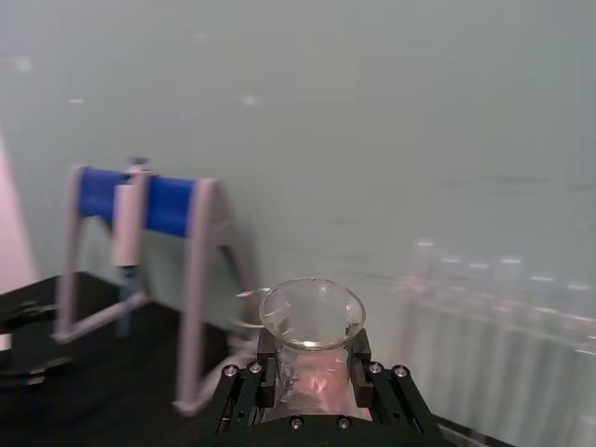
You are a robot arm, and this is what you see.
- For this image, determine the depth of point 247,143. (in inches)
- 19.0 inches
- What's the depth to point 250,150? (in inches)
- 18.9 inches
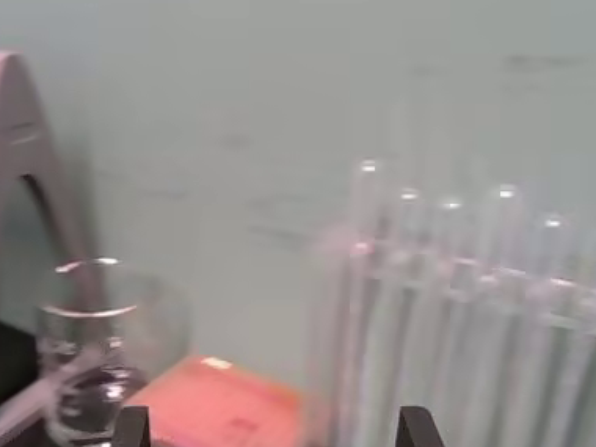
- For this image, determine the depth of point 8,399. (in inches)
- 18.7 inches
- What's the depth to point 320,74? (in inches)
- 14.9 inches
